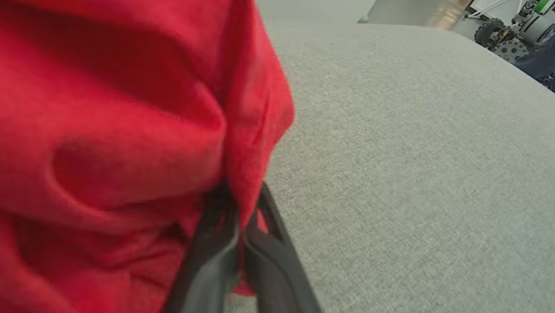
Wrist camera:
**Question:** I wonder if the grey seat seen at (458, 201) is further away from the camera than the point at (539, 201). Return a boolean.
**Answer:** False

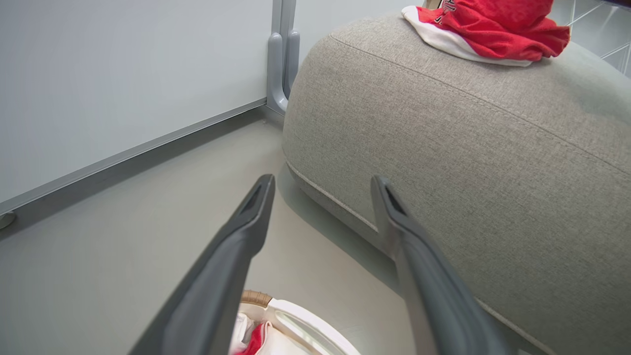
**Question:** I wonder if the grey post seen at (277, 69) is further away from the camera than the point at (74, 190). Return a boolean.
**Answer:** True

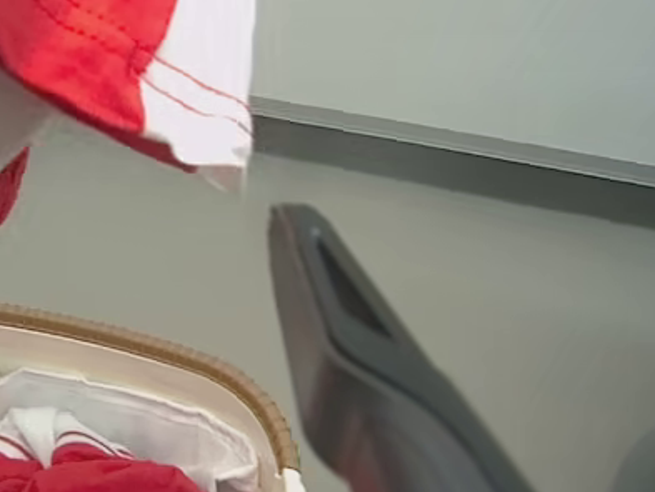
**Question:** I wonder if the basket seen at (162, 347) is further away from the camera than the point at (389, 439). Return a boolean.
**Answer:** True

